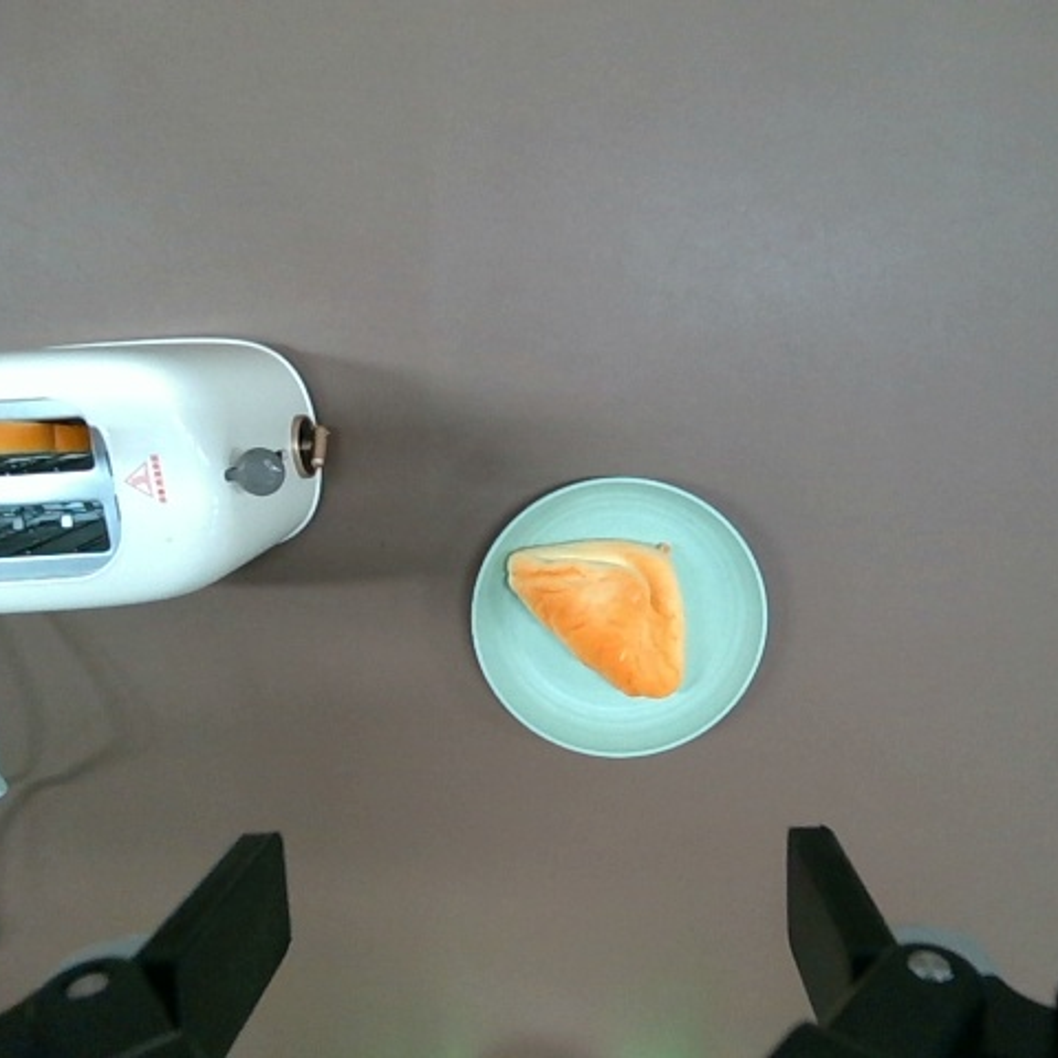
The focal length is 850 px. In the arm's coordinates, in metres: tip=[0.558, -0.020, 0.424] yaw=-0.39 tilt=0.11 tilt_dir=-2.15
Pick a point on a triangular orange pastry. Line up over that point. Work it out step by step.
Triangular orange pastry: at (605, 596)
Spot straight below the gripper: (598, 462)
Gap right in the image ≈ 0.004 m
Gap up in the image ≈ -0.080 m
Image right, in the arm's axes = (cos(yaw), sin(yaw)) = (cos(-0.39), sin(-0.39)) = (0.925, -0.380)
Image up, in the arm's axes = (-sin(yaw), cos(yaw)) = (0.380, 0.925)
Move = gap right × image right + gap up × image up = 0.004 × (0.925, -0.380) + (-0.080) × (0.380, 0.925) = (-0.027, -0.076) m
Goal = tip + move = (0.558, -0.020) + (-0.027, -0.076) = (0.531, -0.096) m
Distance to move = √((-0.027)² + (-0.076)²) = 0.081 m
Lined up before moving (within 0.02 m)? 0.081 ≥ 0.02, so no
